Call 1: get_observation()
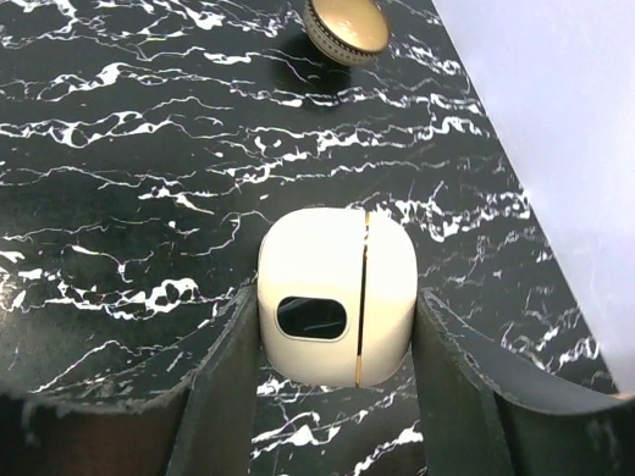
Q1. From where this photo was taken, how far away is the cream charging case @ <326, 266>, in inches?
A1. 4.8 inches.

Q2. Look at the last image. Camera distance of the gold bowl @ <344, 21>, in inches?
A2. 22.8 inches.

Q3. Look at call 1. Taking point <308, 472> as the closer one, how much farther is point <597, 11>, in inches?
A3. 6.9 inches.

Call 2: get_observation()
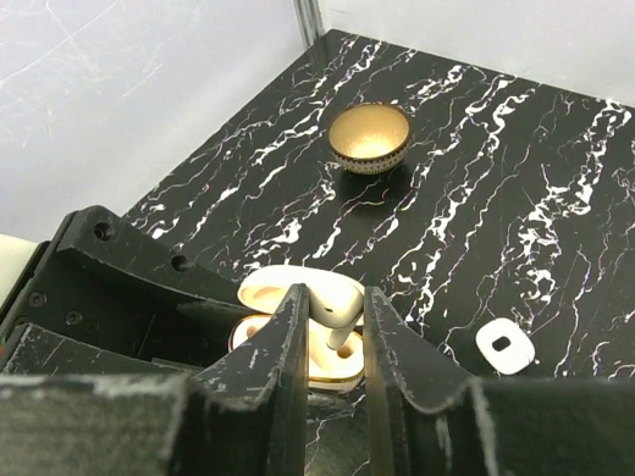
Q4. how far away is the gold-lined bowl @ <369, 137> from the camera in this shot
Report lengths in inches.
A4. 25.2 inches.

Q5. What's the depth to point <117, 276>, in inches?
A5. 7.5 inches.

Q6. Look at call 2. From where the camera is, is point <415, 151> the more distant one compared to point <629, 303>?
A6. Yes.

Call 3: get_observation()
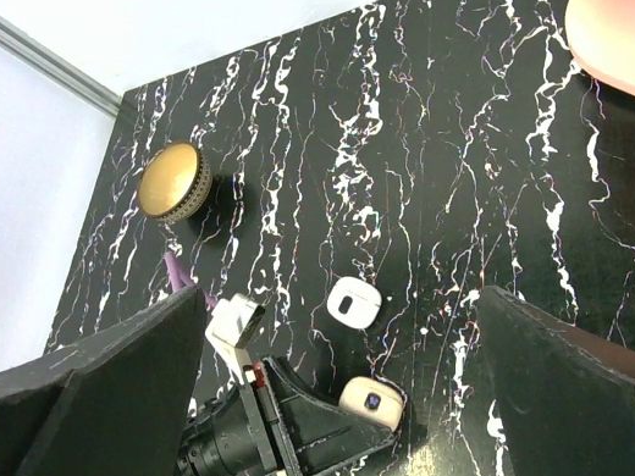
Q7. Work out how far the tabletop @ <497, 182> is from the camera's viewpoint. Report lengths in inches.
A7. 17.8 inches.

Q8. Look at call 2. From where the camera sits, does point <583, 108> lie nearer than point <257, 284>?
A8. No.

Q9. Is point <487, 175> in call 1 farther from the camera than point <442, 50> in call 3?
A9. Yes.

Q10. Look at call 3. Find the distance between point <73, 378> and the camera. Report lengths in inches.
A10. 3.3 inches.

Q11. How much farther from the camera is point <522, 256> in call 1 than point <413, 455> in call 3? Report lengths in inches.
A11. 8.5 inches.

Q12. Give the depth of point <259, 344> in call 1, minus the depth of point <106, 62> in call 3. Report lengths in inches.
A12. -27.5 inches.

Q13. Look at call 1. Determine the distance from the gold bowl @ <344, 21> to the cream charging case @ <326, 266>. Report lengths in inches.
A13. 20.9 inches.

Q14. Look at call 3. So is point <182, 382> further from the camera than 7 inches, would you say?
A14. No.

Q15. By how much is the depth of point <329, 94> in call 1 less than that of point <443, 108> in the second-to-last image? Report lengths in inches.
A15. 5.1 inches.

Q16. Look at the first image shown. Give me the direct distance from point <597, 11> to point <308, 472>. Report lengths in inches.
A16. 24.0 inches.

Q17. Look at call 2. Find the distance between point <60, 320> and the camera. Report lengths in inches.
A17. 7.1 inches.

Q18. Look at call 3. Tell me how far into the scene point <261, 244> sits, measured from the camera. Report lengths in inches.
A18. 22.9 inches.

